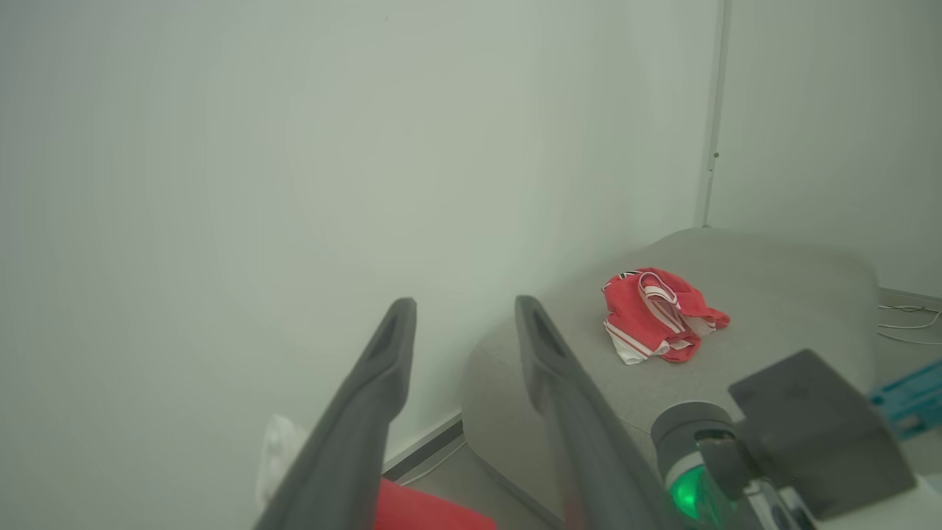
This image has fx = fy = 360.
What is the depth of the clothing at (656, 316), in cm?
57.5
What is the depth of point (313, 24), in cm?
49.4
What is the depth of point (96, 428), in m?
0.435
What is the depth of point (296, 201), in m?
0.538
